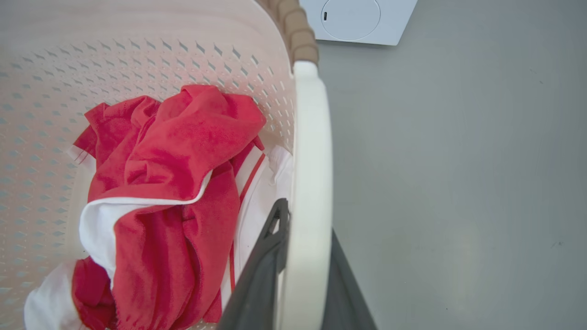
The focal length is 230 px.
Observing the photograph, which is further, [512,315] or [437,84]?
[437,84]

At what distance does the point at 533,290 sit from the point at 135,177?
0.32 metres

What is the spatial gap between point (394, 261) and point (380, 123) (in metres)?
0.14

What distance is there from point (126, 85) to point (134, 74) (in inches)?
0.61

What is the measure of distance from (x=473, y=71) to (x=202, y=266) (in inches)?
11.90

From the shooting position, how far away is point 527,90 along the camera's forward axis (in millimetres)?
208

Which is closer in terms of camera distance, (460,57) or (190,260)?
(190,260)

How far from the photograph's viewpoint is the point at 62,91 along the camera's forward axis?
0.18 metres

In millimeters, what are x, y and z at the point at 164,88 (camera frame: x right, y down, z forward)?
(-104, -76, 180)

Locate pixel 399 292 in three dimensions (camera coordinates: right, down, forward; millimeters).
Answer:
(93, 98, 198)

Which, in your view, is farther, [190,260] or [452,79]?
[452,79]

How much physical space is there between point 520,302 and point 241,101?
0.28 metres

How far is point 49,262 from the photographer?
0.624ft

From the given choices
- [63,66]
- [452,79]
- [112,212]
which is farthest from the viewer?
[452,79]

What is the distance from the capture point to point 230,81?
16.1cm

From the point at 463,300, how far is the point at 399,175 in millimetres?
120

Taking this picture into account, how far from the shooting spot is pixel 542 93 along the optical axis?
0.20m

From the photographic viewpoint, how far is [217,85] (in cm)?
16.8

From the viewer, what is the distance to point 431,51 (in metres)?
0.23

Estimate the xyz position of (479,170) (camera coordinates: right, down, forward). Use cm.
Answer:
(17.1, -1.1, 20.4)

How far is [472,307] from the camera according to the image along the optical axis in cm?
18.5

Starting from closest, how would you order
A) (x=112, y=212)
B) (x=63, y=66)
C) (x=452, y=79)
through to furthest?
(x=112, y=212)
(x=63, y=66)
(x=452, y=79)

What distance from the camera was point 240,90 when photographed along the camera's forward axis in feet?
0.54
